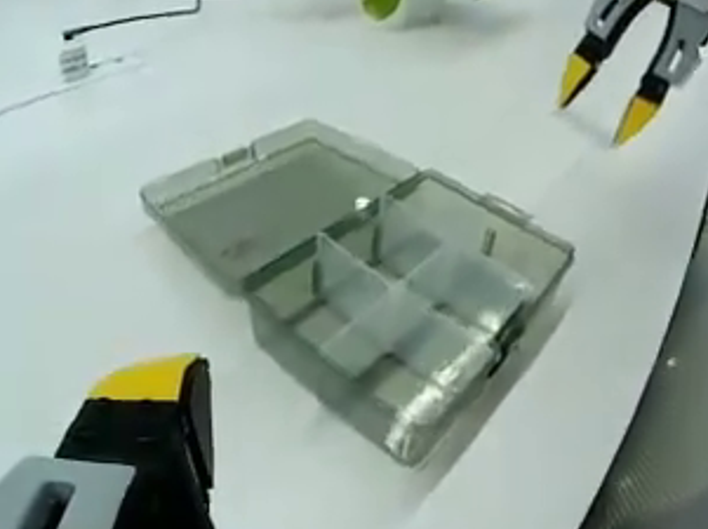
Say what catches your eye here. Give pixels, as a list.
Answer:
- clear plastic box [408,299]

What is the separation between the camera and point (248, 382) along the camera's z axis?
10.25 inches

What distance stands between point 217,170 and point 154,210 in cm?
6.4

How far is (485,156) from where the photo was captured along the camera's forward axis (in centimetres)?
44.1

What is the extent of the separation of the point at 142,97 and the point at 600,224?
1.497 ft

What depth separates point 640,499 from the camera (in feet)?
0.70

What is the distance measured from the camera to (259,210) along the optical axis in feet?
1.05

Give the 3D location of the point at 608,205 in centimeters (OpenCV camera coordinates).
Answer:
(22.5, -4.7, 40.0)

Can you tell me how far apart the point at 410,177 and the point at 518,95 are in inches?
12.47

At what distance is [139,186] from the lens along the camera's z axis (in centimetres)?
36.2

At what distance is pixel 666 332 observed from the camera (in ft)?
0.98

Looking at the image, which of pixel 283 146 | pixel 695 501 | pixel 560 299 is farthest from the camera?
pixel 283 146

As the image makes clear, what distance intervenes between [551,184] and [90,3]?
755 millimetres

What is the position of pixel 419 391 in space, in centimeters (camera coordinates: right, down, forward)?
(3.2, 6.9, 26.1)

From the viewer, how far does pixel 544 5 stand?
0.96 metres

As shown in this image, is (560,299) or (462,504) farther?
(560,299)

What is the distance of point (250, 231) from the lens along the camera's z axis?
302 millimetres

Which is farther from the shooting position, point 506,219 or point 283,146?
point 283,146
